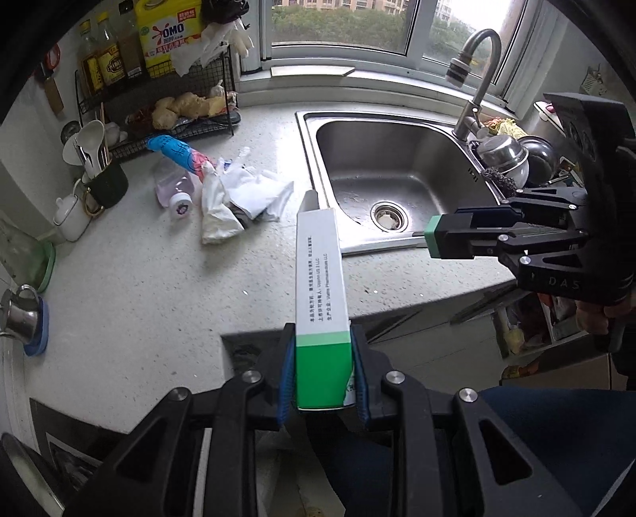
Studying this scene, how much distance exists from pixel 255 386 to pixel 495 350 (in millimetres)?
1599

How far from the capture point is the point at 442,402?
0.226 ft

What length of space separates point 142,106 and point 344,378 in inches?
26.74

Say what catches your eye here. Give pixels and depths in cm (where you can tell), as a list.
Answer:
- speckled countertop (158, 278): 30.1 cm
- green end band (322, 374)

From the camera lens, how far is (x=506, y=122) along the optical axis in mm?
513

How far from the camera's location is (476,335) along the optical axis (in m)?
1.175

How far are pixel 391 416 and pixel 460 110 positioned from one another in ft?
2.982

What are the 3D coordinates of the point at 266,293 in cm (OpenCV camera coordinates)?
(-7.0, 3.4, 30.6)

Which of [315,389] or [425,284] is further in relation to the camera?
[425,284]

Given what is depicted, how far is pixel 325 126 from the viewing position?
51.6 centimetres

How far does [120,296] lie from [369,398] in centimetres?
39.1

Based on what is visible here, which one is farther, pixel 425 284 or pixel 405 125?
pixel 405 125

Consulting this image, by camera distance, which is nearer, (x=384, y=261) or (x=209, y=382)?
(x=209, y=382)

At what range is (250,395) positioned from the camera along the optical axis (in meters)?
0.073

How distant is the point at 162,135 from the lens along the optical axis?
31.4 centimetres

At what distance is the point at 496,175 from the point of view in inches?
17.78

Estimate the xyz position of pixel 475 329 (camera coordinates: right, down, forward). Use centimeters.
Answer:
(91.0, 36.8, 119.2)

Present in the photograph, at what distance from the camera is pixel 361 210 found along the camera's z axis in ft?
2.101
